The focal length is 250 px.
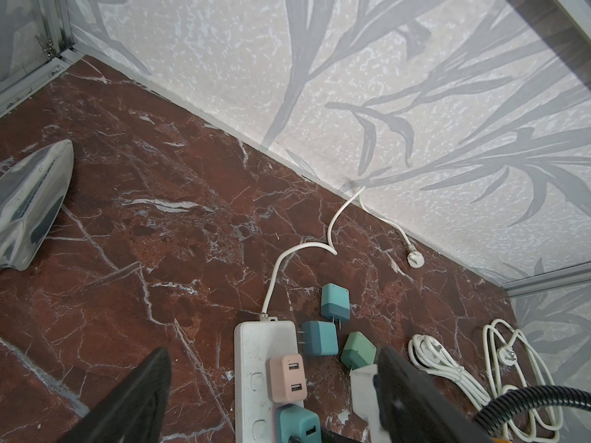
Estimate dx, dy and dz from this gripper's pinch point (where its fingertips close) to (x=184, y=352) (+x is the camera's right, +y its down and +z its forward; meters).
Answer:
(-0.122, 0.094, 0.186)

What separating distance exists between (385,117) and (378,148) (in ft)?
0.208

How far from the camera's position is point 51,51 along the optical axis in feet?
1.258

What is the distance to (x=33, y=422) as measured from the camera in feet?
0.653

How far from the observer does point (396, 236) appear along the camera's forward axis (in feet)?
1.989

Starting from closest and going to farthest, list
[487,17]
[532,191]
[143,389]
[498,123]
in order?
[143,389]
[487,17]
[498,123]
[532,191]

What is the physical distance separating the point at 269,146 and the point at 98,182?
31.7 centimetres

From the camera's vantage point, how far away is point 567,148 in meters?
0.470

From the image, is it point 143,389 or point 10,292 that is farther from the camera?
point 10,292

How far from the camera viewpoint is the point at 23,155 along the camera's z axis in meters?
0.277

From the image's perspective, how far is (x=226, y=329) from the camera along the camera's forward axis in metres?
0.318

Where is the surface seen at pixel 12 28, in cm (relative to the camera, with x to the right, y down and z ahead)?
(-41.9, -26.7, 32.8)

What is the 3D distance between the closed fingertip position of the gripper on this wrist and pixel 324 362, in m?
0.315

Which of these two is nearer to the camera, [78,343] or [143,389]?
[143,389]

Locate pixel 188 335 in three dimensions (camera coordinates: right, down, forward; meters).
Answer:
(-0.130, 0.129, 0.291)

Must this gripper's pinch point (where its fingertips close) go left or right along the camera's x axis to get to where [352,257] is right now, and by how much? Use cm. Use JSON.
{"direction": "right", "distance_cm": 11.6}

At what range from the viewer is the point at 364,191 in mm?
595

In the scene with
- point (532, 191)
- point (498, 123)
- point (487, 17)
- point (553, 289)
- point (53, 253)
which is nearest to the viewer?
point (53, 253)

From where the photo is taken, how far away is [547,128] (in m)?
0.447

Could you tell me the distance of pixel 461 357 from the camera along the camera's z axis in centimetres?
53.9

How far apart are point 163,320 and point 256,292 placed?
12.8cm

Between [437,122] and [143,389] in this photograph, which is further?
[437,122]

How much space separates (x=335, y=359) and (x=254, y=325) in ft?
0.506

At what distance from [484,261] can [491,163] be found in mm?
343

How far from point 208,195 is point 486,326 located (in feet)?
2.187

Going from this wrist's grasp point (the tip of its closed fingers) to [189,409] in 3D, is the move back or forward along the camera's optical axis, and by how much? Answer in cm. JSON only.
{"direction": "forward", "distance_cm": 16.7}

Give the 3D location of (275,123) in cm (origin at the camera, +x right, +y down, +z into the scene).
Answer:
(-4.1, -18.2, 49.0)
